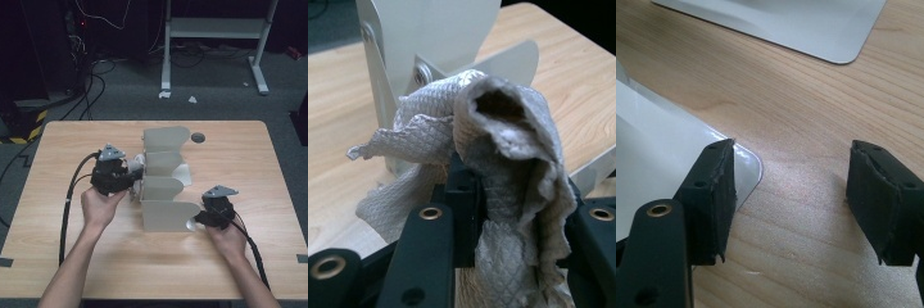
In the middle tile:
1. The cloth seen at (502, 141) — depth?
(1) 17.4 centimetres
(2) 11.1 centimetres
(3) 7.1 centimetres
(3)
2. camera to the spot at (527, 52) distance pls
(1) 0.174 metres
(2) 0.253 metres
(1)
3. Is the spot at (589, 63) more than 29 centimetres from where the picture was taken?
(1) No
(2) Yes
(2)
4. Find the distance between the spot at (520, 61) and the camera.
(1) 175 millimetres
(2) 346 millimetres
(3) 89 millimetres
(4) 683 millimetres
(1)
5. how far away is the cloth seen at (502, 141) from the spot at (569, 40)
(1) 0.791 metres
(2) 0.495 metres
(2)
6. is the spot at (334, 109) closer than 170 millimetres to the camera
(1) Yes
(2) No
(2)
